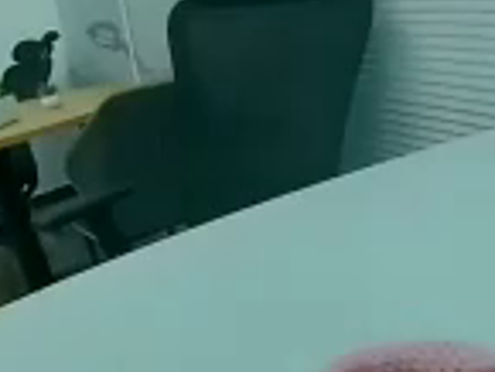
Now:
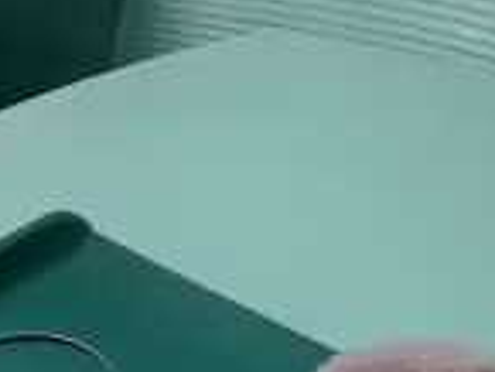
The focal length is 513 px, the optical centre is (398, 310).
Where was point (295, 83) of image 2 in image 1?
out of view
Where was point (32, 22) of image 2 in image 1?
[256, 109]
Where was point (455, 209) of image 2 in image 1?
out of view
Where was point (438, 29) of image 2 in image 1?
out of view
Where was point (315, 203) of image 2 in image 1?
out of view
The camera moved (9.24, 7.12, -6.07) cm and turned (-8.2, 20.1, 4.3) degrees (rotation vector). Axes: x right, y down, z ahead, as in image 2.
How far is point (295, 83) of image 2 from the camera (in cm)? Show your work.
In image 1: out of view, so can't triangulate
Depth ≈ 58.3 cm
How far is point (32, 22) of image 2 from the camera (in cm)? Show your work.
In image 1: (256, 109)
Lens distortion: too large to triangulate
Depth ≈ 81.9 cm
